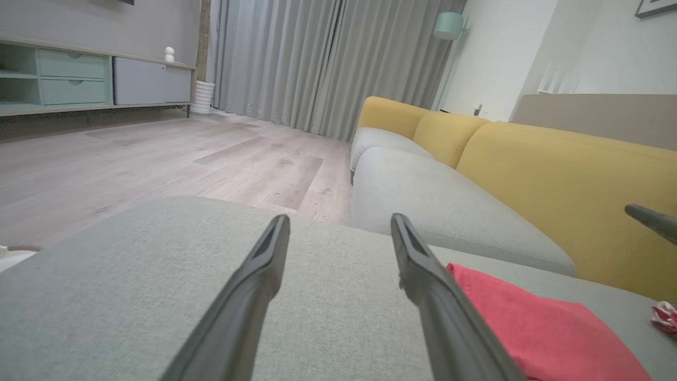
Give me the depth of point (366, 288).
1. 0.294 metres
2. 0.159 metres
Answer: 1. 0.294 metres
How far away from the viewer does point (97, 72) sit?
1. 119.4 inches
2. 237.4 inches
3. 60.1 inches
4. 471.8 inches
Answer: 3. 60.1 inches
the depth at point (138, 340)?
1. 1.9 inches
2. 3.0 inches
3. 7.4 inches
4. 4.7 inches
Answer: 3. 7.4 inches
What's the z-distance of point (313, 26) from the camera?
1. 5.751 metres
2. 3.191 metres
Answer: 2. 3.191 metres
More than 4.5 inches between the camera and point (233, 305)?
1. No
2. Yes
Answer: 1. No
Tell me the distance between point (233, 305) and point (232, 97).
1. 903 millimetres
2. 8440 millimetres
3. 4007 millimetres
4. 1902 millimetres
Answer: 3. 4007 millimetres
